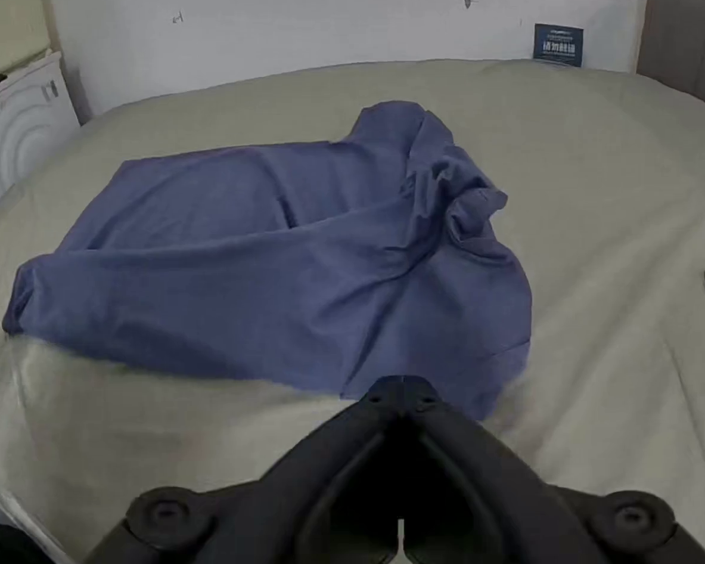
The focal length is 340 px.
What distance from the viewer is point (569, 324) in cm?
21.7

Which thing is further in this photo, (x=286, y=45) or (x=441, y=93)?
(x=286, y=45)

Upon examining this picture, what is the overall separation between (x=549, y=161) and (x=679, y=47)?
2.393ft

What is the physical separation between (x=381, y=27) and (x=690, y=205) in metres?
0.95

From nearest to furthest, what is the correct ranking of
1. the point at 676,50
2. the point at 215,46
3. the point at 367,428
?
the point at 367,428 < the point at 676,50 < the point at 215,46

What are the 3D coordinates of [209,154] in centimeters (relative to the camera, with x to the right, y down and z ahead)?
(-22.4, -18.4, 46.6)

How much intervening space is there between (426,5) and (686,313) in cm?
101.3

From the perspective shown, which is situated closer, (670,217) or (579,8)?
(670,217)

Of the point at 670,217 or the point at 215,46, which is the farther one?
the point at 215,46

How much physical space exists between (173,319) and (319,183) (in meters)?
0.20

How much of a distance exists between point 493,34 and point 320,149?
82.6cm

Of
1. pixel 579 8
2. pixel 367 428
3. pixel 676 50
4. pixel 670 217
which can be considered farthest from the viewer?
pixel 579 8

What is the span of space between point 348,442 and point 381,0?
1.09m

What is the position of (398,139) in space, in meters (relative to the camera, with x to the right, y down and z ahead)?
(0.050, -0.164, 0.363)

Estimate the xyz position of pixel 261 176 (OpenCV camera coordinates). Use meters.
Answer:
(-0.113, -0.124, 0.390)

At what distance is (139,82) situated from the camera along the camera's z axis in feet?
3.36

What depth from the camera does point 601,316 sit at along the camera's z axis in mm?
213

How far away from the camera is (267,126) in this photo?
0.56 metres

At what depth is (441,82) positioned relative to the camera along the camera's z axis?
0.63 metres

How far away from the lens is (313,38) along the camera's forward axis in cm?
86.8

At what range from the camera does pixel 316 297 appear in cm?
25.8

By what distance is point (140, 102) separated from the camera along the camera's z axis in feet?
3.37

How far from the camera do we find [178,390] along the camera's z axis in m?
0.25
